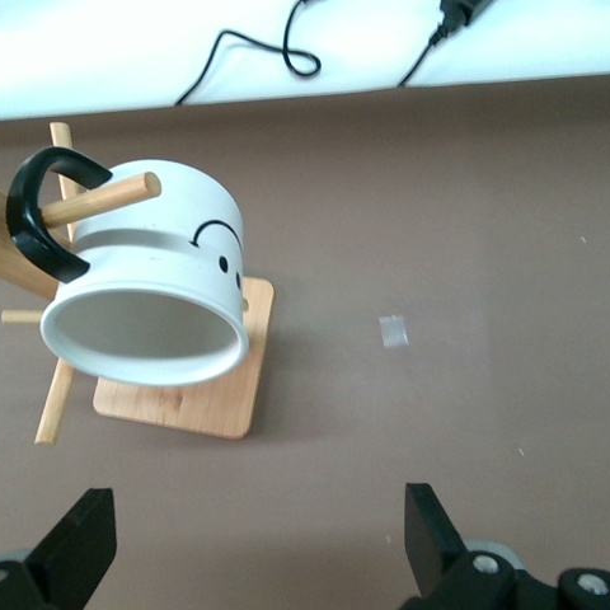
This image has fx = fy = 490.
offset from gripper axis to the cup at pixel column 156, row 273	left: 4.7 centimeters, then up: 7.4 centimeters
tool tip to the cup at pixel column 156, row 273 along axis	4.9 centimeters
